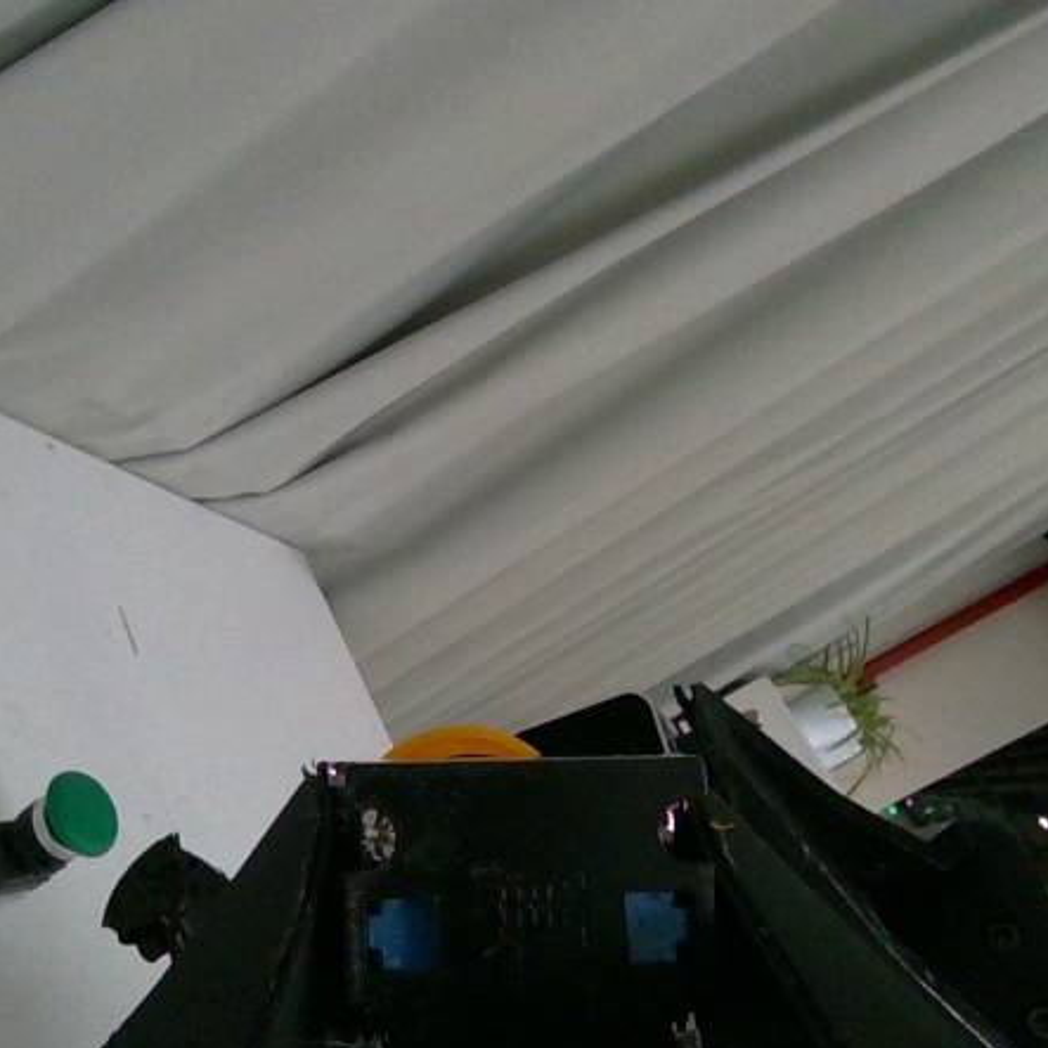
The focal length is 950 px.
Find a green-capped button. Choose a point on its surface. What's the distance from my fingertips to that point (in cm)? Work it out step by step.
Where the fingertips would meet: pixel (496, 779), depth ≈ 10.2 cm
Green-capped button: pixel (76, 805), depth ≈ 39.5 cm
Ahead = object depth - fingertip depth = 39.5 - 10.2 = 29.3 cm
Right of the fingertips ≈ -15.0 cm
Down from the fingertips ≈ 7.3 cm
Total distance = √(ahead² + right² + down²) = √(29.3² + (-15.0)² + 7.3²) = 33.7 cm
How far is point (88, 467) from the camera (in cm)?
71.9
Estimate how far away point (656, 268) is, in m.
0.759
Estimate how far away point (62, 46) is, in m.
0.409
